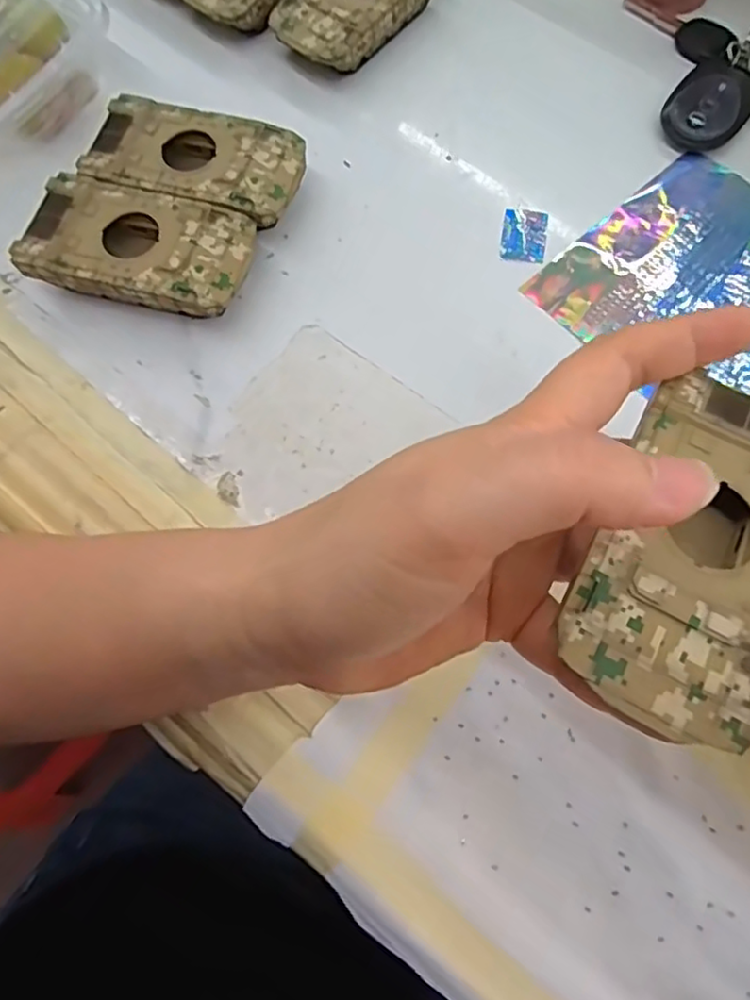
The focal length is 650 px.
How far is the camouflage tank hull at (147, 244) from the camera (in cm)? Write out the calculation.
Opposite edges: (29, 223), (248, 270)
Actual size ≈ 10.1 cm
Apparent size = sqrt((248 - 29)^2 + (270 - 223)^2) = 224 px
Depth = focal length * actual size / apparent size = 650 * 10.1 / 224 = 29.3 cm
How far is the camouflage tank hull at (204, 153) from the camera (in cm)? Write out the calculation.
Opposite edges: (102, 125), (300, 186)
Actual size ≈ 9.9 cm
Apparent size = sqrt((300 - 102)^2 + (186 - 125)^2) = 207 px
Depth = focal length * actual size / apparent size = 650 * 9.9 / 207 = 31.1 cm
